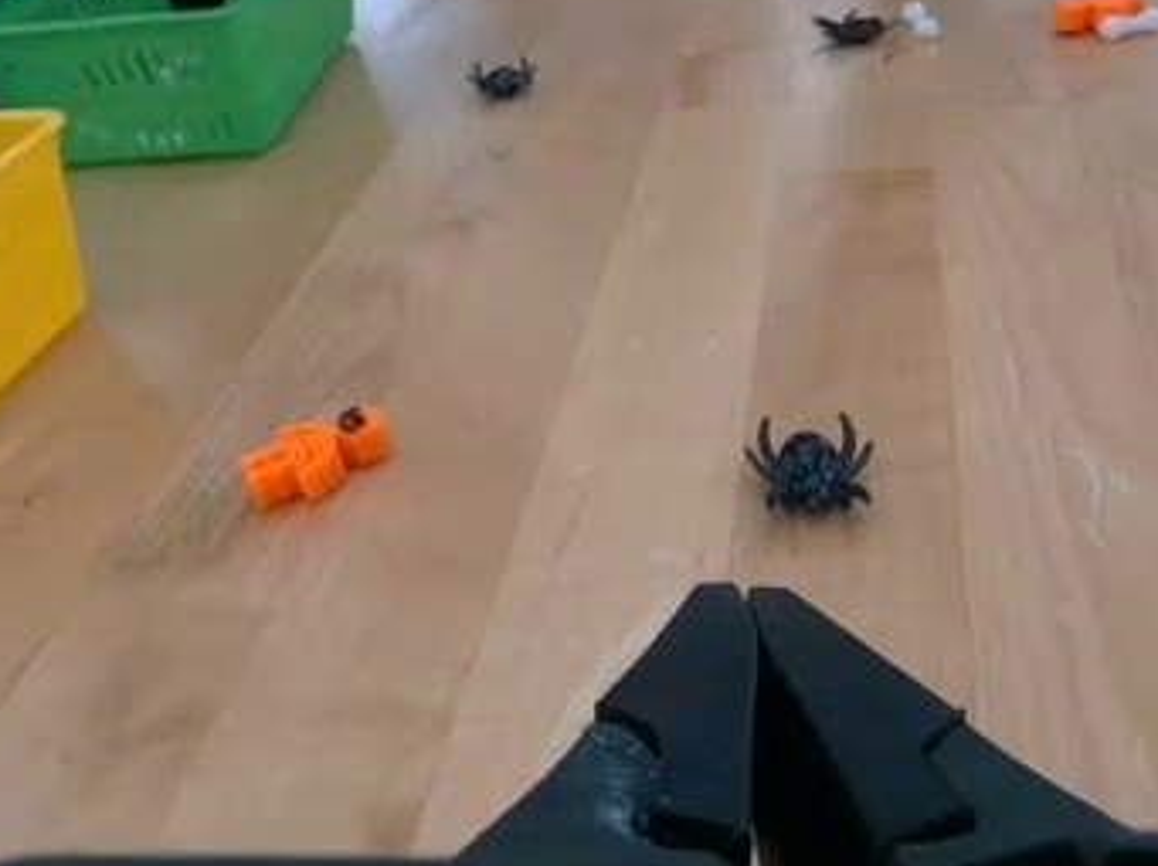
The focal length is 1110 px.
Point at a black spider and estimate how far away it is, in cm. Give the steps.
Position in the image: (813, 470)
Edges: (756, 467), (868, 461)
Apparent span = √((868 − 756)² + (467 − 461)²) = 112 px
Real span ≈ 2.4 cm
Depth = focal length × real span / apparent span = 1110 × 2.4 / 112 = 23.8 cm
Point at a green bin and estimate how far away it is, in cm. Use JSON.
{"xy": [181, 83], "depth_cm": 37.2}
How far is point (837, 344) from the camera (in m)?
0.277
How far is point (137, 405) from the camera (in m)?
0.289
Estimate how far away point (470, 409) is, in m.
0.272
